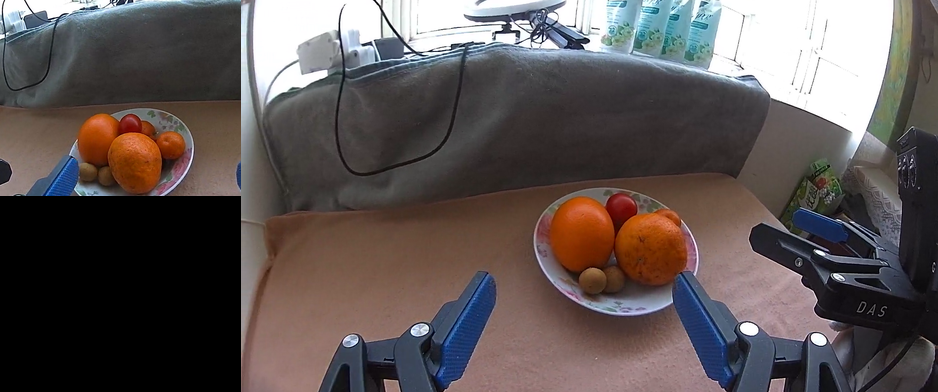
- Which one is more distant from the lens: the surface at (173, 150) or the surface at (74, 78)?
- The surface at (74, 78).
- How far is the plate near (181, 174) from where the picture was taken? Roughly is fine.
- 206 millimetres.
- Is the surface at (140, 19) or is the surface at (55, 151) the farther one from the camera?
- The surface at (55, 151).
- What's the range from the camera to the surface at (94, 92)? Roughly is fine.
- 376 millimetres.
